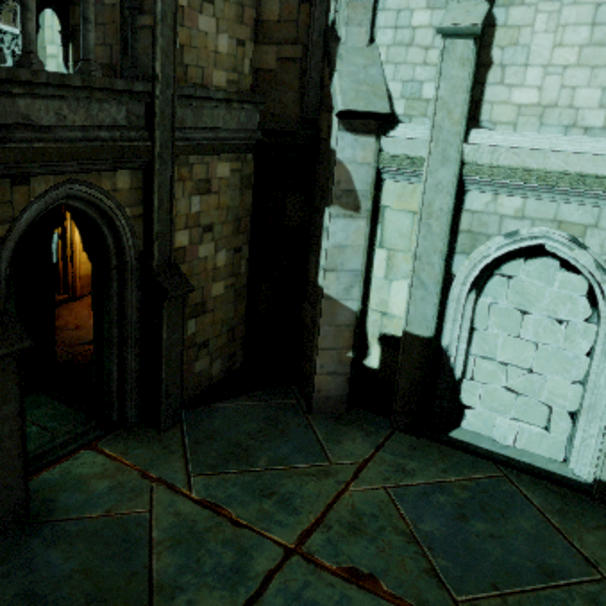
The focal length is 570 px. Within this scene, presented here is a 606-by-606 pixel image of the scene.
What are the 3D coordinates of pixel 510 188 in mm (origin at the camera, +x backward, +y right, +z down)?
(-9318, 3318, -1876)

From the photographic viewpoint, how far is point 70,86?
7323 millimetres

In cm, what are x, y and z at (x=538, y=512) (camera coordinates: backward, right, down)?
(-932, 360, 318)

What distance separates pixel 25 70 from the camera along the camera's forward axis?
6.68 meters

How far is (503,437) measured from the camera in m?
10.8

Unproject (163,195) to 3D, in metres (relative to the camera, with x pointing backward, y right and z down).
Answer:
(-9.24, -2.32, -1.80)

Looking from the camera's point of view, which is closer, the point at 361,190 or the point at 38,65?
the point at 38,65

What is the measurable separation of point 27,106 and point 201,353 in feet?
19.1

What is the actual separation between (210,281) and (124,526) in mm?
4687

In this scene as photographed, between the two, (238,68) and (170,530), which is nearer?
(170,530)

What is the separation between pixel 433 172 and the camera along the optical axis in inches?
378

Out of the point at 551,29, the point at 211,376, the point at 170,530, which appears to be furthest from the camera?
the point at 211,376

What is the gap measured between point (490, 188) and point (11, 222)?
287 inches

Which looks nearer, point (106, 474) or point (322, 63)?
point (106, 474)

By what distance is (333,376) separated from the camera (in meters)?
11.3

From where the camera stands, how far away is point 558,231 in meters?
9.21

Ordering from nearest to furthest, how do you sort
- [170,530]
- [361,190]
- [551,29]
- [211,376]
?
[170,530]
[551,29]
[361,190]
[211,376]

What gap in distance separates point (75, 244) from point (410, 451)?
9.86 metres

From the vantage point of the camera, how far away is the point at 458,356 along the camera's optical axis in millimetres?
10792

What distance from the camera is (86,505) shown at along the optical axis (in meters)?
8.37

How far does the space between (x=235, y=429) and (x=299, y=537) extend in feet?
9.35

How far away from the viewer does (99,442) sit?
986cm

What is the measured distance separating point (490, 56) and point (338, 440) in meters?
7.06
